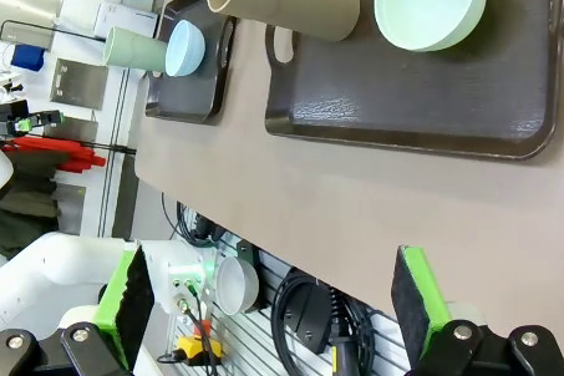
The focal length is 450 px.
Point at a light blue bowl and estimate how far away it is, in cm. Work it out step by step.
Location: (186, 45)
Edge pixels: (180, 76), (191, 24)
Size in the image = √((191 - 180)² + (76 - 24)²) = 53 px
Actual size ≈ 10.2 cm
Distance from the camera = focal length × actual size / size in the image = 450 × 10.2 / 53 = 86.6 cm
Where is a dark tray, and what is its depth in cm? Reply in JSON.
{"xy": [478, 96], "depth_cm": 36.0}
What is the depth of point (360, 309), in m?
0.62
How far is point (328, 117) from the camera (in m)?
0.53
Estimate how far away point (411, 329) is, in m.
0.11
